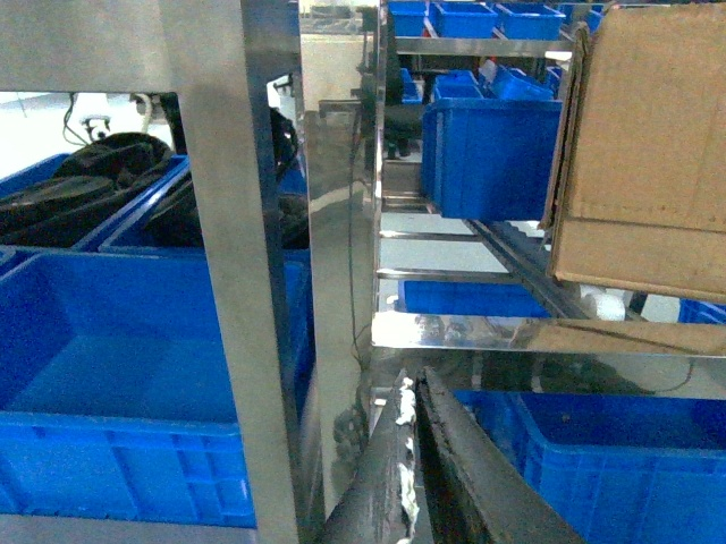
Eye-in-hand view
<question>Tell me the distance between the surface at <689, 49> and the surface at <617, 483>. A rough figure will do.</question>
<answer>19 inches.</answer>
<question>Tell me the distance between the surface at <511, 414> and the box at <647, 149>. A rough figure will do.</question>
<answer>17 inches.</answer>
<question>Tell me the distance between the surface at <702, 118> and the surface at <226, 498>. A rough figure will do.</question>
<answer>21 inches.</answer>
